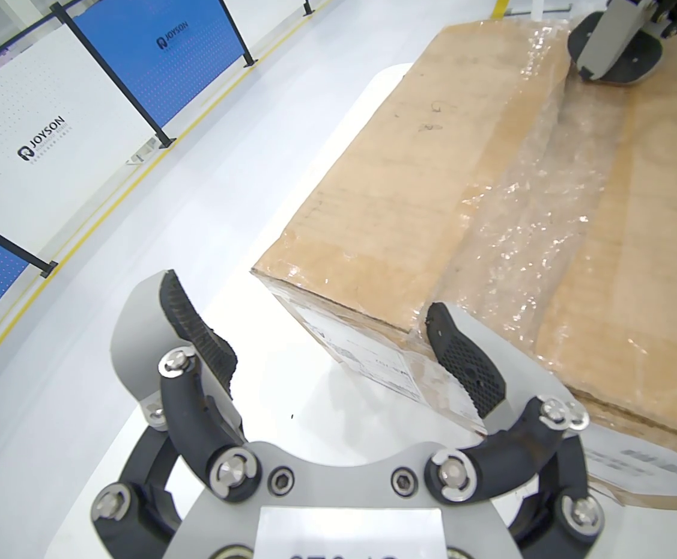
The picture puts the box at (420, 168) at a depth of 0.15m.
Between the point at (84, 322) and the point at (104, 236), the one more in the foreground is the point at (84, 322).
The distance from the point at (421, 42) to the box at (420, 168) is 2.76m.
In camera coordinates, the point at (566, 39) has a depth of 0.20m.
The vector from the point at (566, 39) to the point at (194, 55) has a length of 3.42m.
